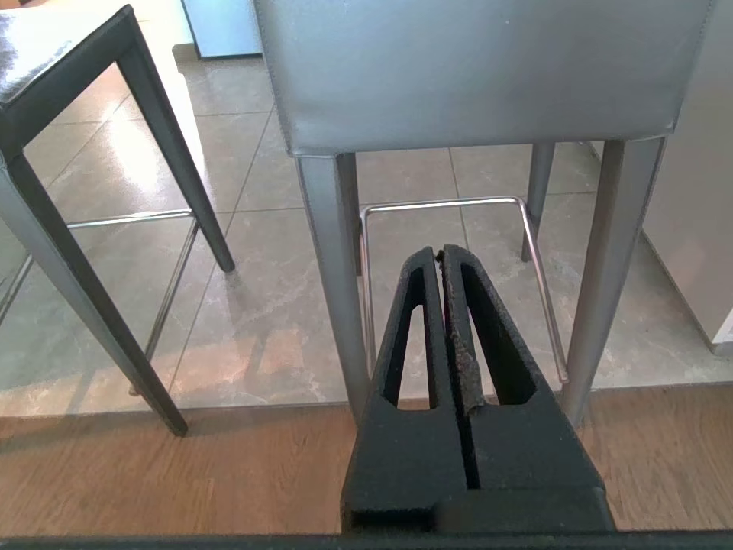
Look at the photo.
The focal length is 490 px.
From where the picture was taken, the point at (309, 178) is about 50 cm away.
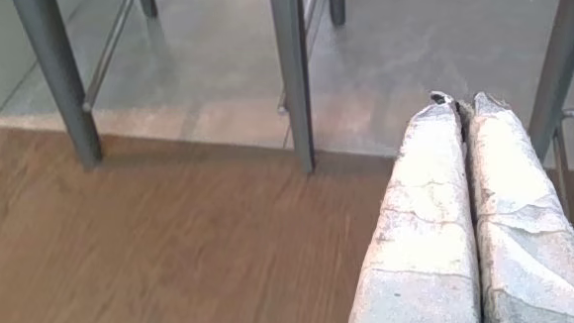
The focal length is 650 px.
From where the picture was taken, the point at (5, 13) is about 119 cm away.
